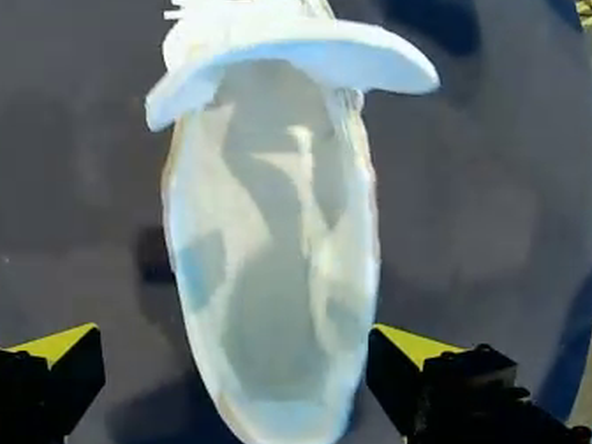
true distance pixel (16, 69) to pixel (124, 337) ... 21.6 centimeters
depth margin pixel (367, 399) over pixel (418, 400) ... 17.6 centimeters
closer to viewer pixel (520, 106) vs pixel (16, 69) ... pixel (16, 69)
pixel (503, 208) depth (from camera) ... 26.7 centimeters
